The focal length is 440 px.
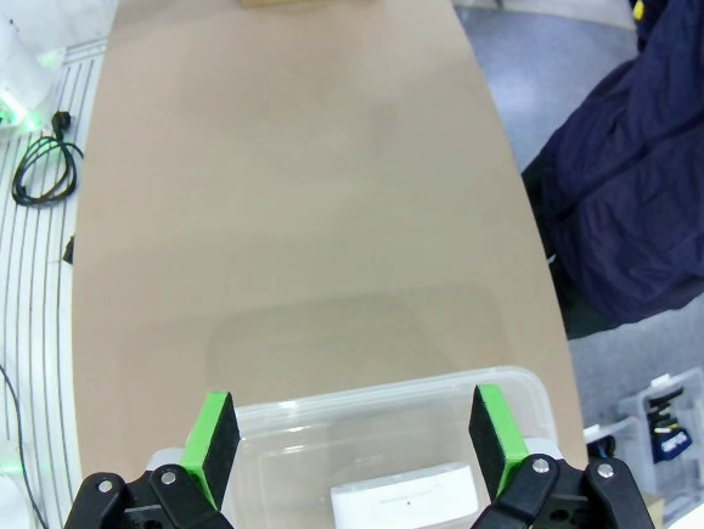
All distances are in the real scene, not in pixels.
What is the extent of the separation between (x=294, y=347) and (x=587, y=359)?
1.286 metres

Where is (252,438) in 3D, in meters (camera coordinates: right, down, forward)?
(-0.105, 0.184, 0.439)

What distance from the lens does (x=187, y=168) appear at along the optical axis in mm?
540

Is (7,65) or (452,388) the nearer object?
(452,388)

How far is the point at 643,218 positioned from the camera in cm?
49.1

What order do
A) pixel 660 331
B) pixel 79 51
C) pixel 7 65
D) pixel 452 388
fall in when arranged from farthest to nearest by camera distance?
pixel 660 331 > pixel 79 51 > pixel 7 65 > pixel 452 388

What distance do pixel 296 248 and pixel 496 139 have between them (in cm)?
31.6

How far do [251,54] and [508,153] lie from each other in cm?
40.3

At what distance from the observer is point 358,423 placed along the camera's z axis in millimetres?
455

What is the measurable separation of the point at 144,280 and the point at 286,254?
175 mm

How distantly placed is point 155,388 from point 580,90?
7.083 ft

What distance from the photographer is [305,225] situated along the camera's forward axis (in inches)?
20.55

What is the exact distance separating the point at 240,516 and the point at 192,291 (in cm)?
25.8

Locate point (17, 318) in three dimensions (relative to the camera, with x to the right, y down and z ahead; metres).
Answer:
(-0.561, 0.087, 0.593)

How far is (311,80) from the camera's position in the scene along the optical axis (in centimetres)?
59.5

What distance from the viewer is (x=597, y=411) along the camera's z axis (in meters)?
1.318

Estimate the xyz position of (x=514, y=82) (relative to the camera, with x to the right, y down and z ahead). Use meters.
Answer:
(0.735, -0.824, 1.801)

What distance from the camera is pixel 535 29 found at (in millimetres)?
1951

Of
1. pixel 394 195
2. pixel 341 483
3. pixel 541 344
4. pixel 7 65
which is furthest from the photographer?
pixel 7 65

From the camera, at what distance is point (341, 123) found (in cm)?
57.2

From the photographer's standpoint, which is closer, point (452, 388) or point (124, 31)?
point (452, 388)

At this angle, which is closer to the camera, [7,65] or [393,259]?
[393,259]

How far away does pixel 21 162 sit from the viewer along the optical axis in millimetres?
648
